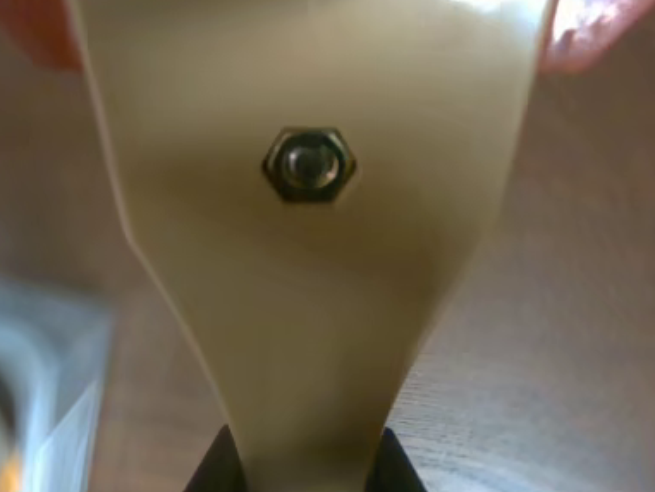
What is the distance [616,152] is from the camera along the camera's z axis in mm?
288

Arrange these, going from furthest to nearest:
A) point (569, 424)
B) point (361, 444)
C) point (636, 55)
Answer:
point (569, 424) > point (636, 55) > point (361, 444)

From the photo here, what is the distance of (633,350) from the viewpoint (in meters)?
0.300

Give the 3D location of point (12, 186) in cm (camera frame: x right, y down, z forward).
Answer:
(-16.4, -3.1, 28.2)

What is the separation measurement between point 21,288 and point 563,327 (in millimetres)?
287

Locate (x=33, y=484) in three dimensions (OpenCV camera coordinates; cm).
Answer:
(-16.2, 13.1, 29.8)

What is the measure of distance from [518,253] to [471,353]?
58 millimetres

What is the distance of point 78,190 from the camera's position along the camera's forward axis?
0.930 ft

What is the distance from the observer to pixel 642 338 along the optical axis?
0.299m

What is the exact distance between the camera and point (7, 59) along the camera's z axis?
0.275m

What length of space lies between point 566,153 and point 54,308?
0.278m

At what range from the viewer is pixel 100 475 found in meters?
0.301

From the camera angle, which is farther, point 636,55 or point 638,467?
point 638,467

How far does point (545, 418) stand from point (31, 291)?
0.283 metres

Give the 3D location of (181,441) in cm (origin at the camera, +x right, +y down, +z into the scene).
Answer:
(-8.0, 10.6, 30.0)

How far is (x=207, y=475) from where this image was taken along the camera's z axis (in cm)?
7.2

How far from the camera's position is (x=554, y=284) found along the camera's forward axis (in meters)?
0.295

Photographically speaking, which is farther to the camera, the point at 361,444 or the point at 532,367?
the point at 532,367

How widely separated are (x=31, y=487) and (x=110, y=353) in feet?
0.293

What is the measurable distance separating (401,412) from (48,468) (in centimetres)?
19.6

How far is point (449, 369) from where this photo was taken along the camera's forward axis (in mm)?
299

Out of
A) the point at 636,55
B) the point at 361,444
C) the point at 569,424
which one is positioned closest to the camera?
the point at 361,444

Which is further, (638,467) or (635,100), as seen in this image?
(638,467)
